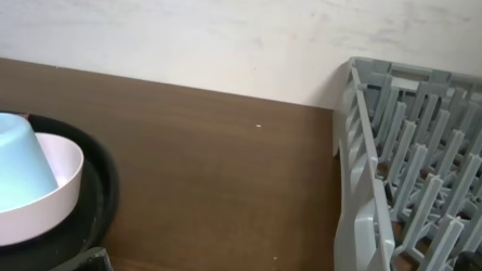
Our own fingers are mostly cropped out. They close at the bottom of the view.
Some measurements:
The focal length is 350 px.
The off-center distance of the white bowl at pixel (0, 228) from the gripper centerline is 20.9cm to the left.
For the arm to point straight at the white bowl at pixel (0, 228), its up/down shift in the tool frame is 9.9cm down.
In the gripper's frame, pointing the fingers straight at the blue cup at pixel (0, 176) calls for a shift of 20.7cm to the left and 6.2cm down.
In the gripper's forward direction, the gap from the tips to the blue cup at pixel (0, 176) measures 15.0cm.
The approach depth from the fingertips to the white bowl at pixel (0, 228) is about 13.6cm.
